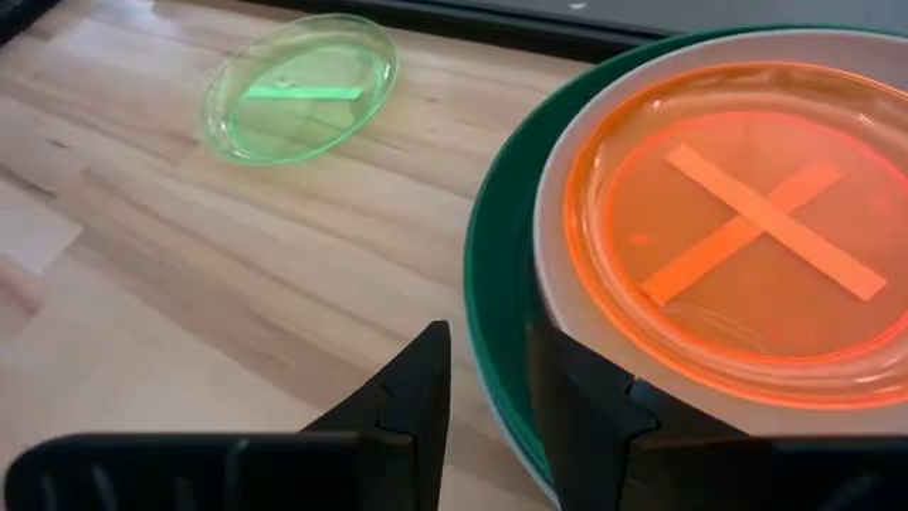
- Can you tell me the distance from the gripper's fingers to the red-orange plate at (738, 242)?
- 4.8 in
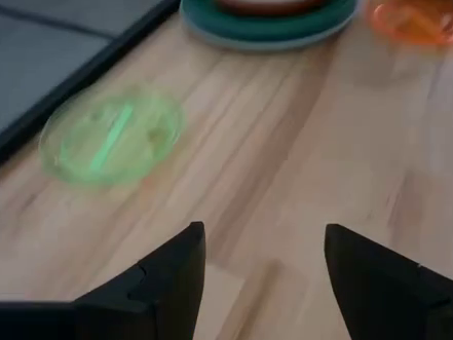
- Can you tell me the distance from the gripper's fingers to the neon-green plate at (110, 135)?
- 12.0 in
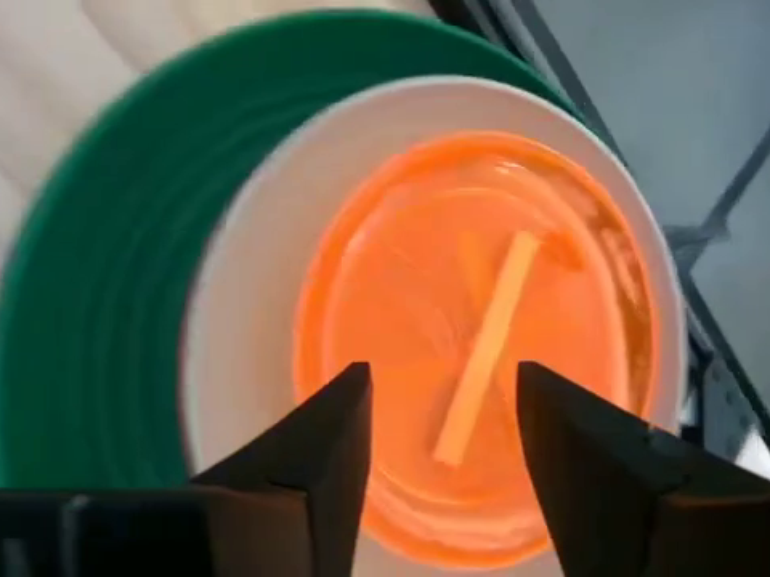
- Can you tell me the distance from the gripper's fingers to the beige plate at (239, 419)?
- 2.8 in
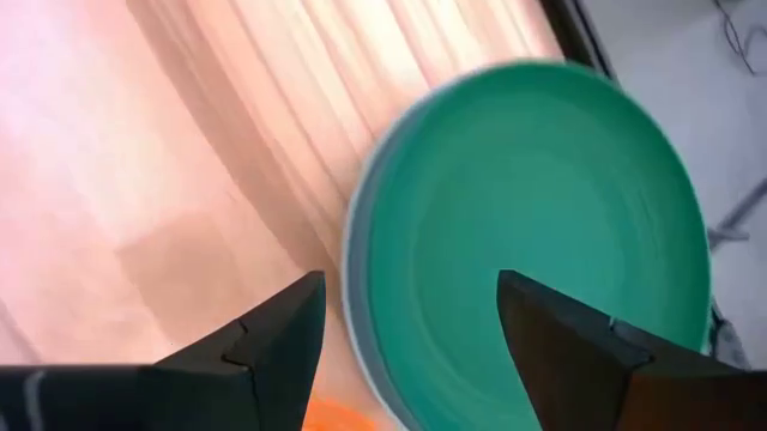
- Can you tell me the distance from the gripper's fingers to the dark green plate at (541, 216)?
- 6.8 in
